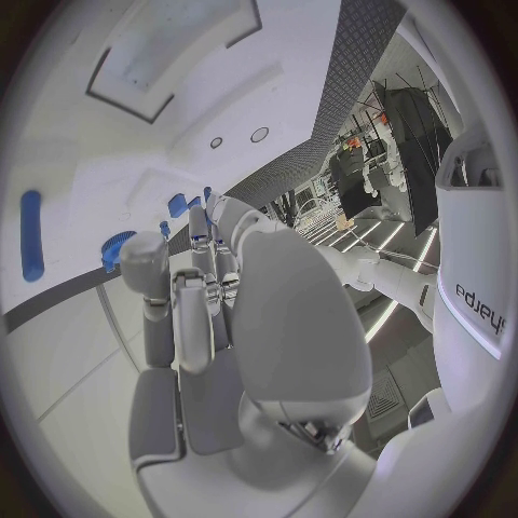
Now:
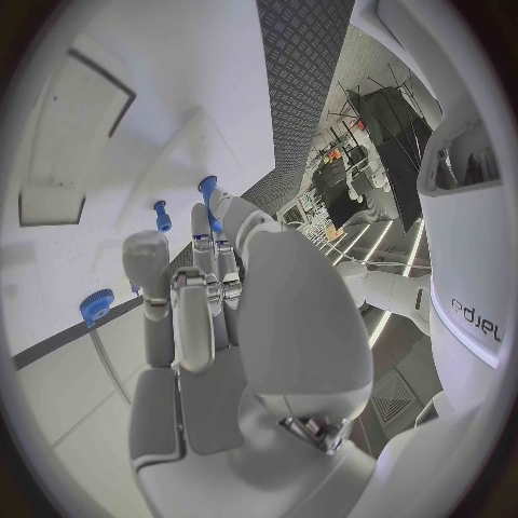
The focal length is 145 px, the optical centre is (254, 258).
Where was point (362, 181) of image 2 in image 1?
[378, 176]
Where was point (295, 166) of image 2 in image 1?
[324, 143]
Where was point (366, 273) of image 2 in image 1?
[378, 260]
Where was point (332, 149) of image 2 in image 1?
[353, 137]
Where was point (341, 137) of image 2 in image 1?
[363, 127]
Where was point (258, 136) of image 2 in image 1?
[307, 103]
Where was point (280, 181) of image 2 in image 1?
[308, 155]
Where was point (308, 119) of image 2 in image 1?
[348, 100]
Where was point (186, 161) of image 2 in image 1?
[249, 105]
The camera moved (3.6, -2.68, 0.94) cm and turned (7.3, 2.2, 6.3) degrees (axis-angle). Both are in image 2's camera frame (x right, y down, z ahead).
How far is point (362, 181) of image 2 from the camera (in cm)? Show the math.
Match in image 1: (378, 176)
Lens distortion: too large to triangulate
Depth by eye ≈ 183.8 cm
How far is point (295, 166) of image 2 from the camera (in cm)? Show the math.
Match in image 1: (324, 143)
Lens distortion: too large to triangulate
Depth by eye ≈ 27.5 cm
